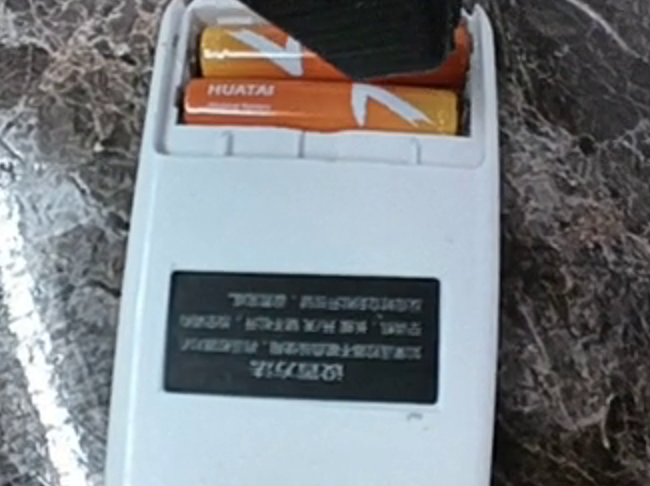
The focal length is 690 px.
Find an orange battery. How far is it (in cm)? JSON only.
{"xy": [317, 107], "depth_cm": 9.7}
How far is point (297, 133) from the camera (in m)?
0.097
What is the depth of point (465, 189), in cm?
9.2
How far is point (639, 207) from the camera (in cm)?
10.6
